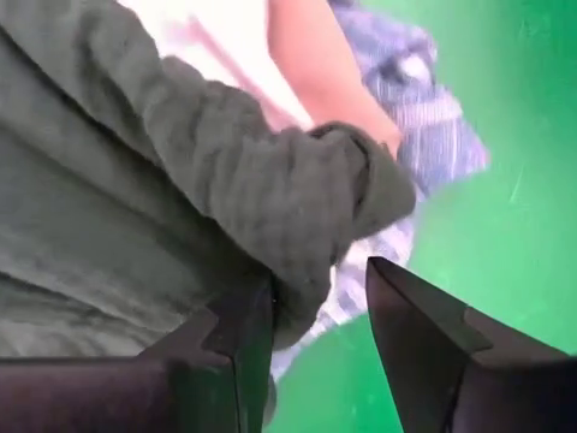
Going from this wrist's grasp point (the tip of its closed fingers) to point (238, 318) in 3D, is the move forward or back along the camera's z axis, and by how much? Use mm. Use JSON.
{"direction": "back", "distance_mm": 38}

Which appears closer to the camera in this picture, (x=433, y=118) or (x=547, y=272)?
(x=433, y=118)

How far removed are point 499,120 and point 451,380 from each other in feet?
0.521

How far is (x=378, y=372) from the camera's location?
0.737 ft

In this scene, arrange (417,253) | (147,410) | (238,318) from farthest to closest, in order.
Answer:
1. (417,253)
2. (238,318)
3. (147,410)

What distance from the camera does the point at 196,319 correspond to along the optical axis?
0.071 meters

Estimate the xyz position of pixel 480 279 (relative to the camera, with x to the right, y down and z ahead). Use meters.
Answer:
(0.101, 0.033, 0.208)

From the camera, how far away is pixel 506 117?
18.5 cm

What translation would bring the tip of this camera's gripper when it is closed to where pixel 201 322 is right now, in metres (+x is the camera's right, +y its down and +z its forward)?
(-0.023, 0.001, -0.040)

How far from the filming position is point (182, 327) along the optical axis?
68mm

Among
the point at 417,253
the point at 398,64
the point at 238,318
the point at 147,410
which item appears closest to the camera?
the point at 147,410

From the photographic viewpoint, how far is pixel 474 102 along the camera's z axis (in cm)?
18.3

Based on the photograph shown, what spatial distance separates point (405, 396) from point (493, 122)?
0.495 ft

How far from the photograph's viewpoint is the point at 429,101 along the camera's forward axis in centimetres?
15.1

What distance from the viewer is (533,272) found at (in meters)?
0.206

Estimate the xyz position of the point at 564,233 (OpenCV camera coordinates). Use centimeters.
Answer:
(14.0, 0.9, 20.0)

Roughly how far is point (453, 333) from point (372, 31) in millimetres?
125

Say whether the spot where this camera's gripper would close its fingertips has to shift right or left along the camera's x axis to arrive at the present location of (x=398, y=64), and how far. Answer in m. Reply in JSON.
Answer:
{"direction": "right", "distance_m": 0.035}

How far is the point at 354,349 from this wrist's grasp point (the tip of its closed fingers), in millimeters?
128

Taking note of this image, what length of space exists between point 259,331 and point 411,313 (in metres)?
0.033

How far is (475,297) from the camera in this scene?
21.1 centimetres

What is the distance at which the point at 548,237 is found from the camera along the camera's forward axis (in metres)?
0.201

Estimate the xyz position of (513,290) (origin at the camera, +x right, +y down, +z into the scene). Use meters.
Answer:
(0.120, 0.039, 0.209)

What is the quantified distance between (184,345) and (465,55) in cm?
17.8

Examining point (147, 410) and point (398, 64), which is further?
point (398, 64)

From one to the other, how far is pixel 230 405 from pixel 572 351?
0.231 metres

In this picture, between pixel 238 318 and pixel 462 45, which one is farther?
pixel 462 45
